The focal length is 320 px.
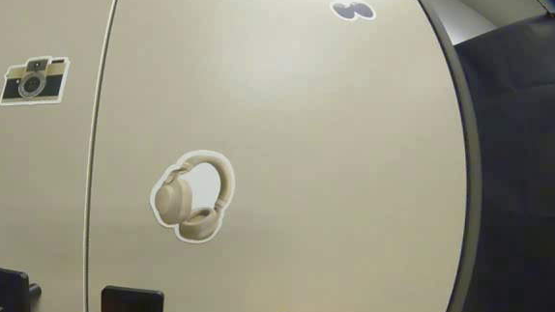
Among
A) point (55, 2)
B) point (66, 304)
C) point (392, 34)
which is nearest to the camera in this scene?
point (66, 304)

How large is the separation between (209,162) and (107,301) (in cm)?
10.3

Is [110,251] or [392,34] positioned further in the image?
[392,34]

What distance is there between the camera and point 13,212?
136mm

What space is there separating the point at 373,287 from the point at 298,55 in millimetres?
176

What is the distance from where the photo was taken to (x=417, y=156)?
208 mm

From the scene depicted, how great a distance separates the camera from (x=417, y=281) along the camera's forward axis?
192mm

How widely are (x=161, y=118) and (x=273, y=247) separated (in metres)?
0.107

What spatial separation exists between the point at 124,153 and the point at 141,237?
56mm

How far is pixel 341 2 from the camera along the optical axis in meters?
0.224

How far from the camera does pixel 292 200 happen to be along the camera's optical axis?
17.9cm

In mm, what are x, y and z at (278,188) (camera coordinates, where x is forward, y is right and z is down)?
(178, 1, 21)

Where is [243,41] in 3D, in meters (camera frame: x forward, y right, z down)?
(0.194, -0.017, -0.087)

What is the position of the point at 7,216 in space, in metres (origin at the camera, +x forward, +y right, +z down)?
(0.134, -0.166, 0.037)

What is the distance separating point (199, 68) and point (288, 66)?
2.23 inches

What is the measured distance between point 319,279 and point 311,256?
0.018 meters

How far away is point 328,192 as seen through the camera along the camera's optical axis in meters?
0.185

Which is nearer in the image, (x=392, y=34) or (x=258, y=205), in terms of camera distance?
(x=258, y=205)

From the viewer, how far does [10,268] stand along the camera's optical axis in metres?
0.127

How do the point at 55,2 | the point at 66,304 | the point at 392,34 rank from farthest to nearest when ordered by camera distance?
the point at 392,34
the point at 55,2
the point at 66,304

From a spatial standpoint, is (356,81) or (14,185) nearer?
(14,185)

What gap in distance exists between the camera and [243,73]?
188 mm

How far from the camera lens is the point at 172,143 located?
0.169 m
